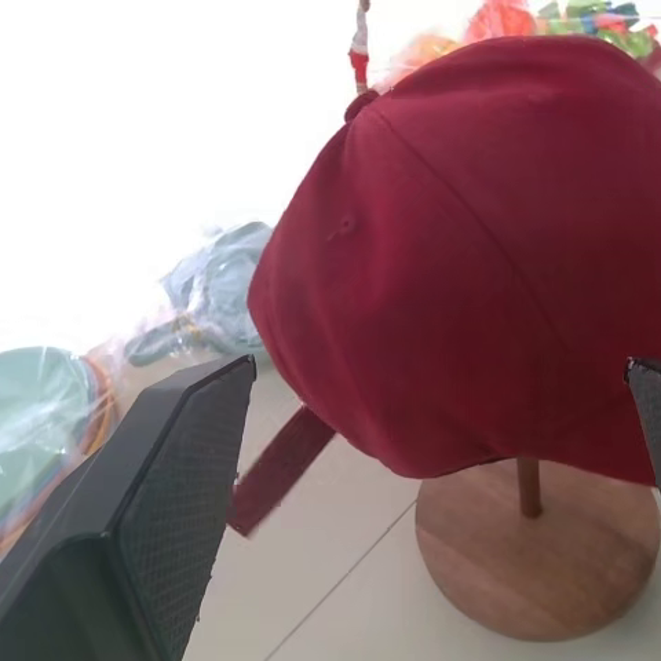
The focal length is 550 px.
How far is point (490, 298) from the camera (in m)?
0.12
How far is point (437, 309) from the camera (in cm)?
12.9
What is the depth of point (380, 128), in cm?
14.7
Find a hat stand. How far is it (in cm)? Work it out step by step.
Pixel: (537, 554)
Endpoints: (415, 527), (651, 574)
Size in pixels = sqrt((651 - 415)**2 + (574 - 527)**2) = 241 px
Actual size ~ 12.8 cm
Depth = focal length * actual size / size in pixels = 550 * 12.8 / 241 = 29.2 cm
